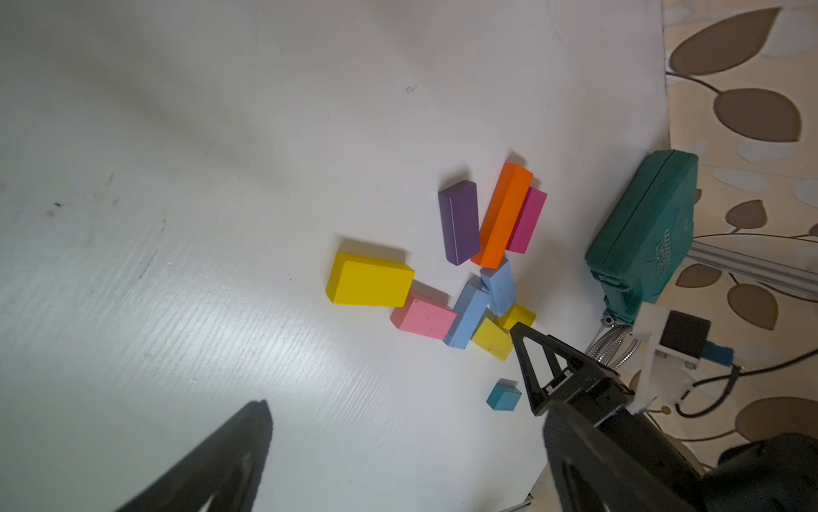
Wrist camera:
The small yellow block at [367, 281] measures 32 mm across.
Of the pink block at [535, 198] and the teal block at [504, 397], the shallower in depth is the pink block.
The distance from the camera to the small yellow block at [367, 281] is 196 mm.
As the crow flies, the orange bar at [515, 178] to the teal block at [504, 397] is 281 mm.
